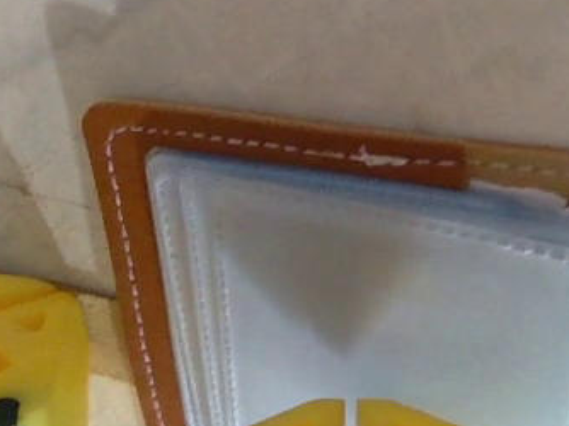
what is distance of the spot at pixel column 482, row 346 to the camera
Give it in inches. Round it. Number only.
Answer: 4
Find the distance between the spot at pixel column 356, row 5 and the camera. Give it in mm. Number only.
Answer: 82
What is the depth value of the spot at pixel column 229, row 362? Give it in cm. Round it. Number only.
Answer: 12
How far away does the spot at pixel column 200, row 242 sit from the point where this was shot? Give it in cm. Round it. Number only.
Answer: 11
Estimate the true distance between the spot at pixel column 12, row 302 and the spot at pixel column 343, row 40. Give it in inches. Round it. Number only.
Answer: 3
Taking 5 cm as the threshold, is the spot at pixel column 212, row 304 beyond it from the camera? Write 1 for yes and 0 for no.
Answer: 1
